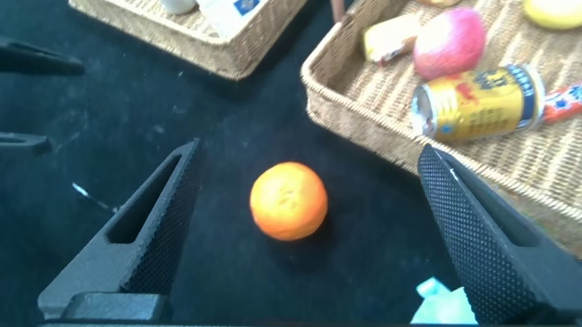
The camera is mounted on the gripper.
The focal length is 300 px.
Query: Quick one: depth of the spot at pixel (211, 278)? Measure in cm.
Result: about 29.9 cm
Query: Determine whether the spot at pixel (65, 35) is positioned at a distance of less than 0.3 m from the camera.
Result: no
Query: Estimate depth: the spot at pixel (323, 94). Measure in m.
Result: about 0.287 m
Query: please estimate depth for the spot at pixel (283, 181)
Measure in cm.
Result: about 25.9 cm
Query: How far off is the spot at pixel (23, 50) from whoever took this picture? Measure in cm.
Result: about 25.2 cm
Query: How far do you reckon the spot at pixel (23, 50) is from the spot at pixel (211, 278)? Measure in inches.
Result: about 10.4 in
